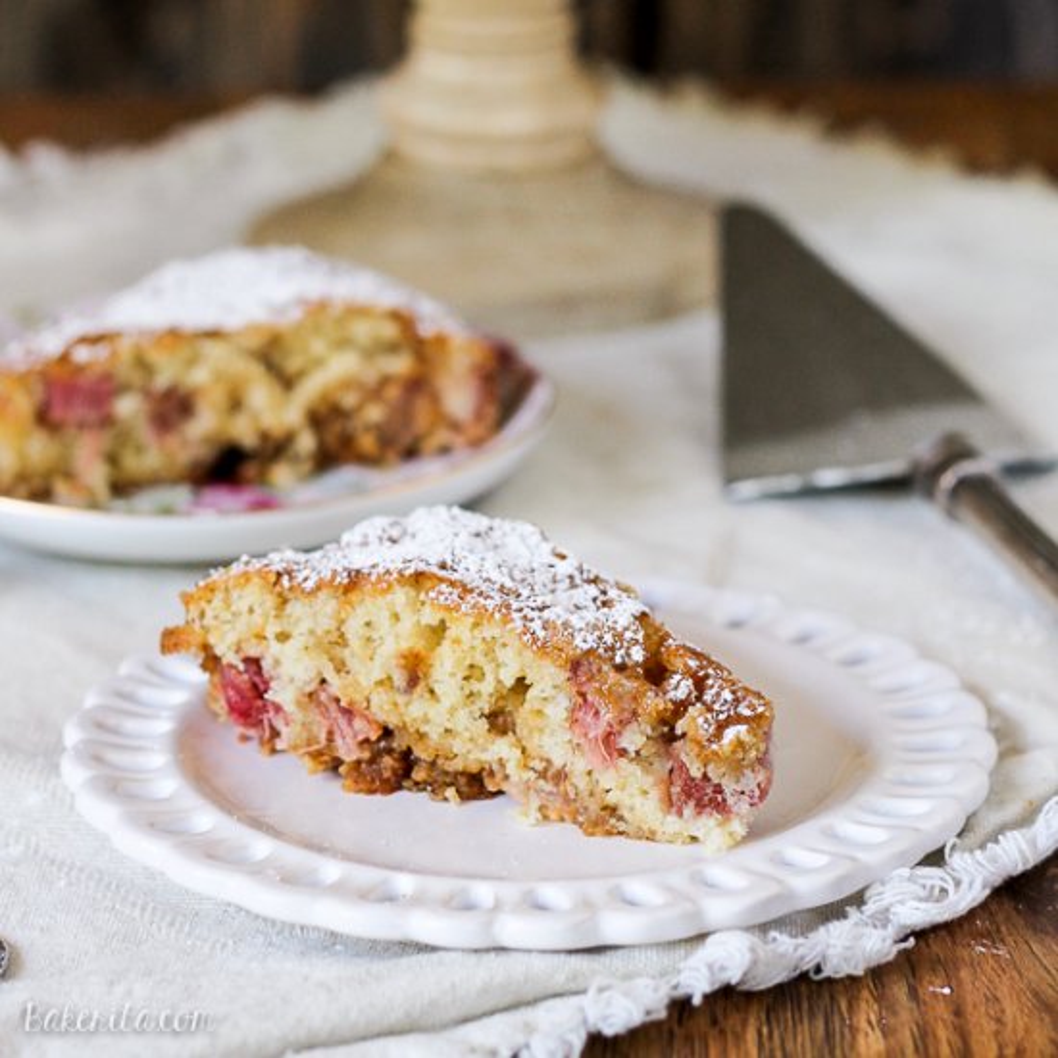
Between the spot at pixel (297,151) and the white scalloped plate located at (554,876), which is further from where the shot was taken? Tell me briefly. The spot at pixel (297,151) is the more distant one.
At what distance from the camera does the slice of cake located at (479,676) appear? Tell me briefly. It's roughly 57.4 cm from the lens.
Please report how much more distance separates the camera from the blurred wooden pedestal located at (518,241) than from the spot at pixel (860,487). Tell me briefly. 18.6 cm.
Estimate the camera's range to the spot at pixel (760,506). Tell me briefly. Looks like 77.4 cm.
